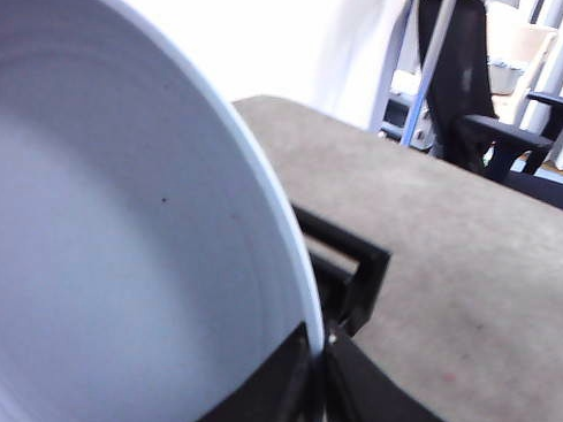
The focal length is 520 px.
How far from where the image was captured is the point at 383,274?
46.1cm

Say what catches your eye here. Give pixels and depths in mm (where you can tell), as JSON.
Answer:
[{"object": "blue plate", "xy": [91, 247], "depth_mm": 166}, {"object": "plate rack", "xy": [345, 273]}, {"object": "black office chair", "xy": [481, 109]}]

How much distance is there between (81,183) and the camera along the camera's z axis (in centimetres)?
16.2

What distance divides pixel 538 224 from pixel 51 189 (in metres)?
0.704

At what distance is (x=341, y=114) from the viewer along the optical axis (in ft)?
4.428

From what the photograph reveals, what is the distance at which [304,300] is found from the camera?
118mm

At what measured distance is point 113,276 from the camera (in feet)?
0.544

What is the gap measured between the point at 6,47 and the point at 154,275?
2.92 inches

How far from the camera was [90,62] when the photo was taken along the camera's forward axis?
14.3 centimetres

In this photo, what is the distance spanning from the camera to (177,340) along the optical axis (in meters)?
0.164

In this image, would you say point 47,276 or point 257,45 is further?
point 257,45

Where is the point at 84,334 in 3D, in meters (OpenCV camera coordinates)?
(-0.063, 0.040, 0.173)

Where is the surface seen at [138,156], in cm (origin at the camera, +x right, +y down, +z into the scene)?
(-4.0, -1.5, 15.0)

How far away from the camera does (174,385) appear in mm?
166

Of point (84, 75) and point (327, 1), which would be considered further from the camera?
point (327, 1)

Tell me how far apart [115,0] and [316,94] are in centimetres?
110.0

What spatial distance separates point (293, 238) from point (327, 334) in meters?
0.025

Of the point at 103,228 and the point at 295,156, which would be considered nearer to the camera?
the point at 103,228
